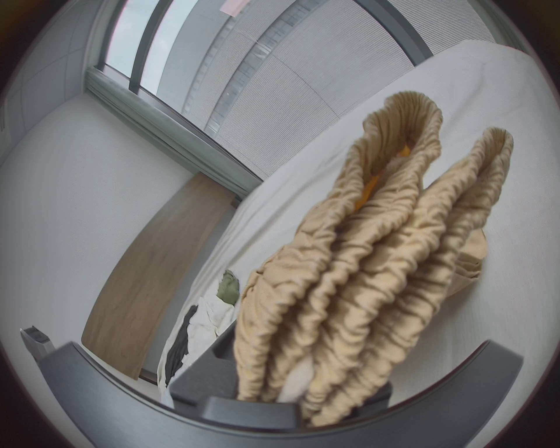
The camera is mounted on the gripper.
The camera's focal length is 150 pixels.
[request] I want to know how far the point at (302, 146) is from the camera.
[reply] roughly 93.2cm
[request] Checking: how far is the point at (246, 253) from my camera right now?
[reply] roughly 46.9cm
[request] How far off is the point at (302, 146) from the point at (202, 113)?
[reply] roughly 81.9cm
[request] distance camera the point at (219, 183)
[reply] roughly 120.3cm
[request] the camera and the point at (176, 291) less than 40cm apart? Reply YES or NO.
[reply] NO
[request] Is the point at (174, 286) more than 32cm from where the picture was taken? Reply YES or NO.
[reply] YES
